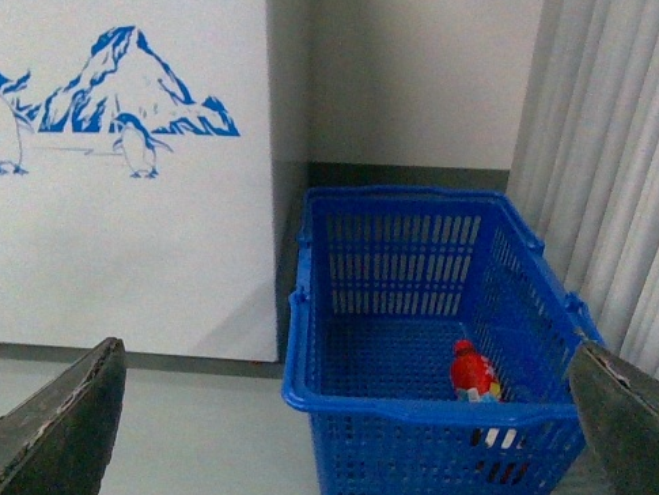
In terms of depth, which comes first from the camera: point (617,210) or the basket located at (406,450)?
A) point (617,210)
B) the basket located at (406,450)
B
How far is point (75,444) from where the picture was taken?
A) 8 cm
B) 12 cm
A
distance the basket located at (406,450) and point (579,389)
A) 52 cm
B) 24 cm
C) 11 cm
A
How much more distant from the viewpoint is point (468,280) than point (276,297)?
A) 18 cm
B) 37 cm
A
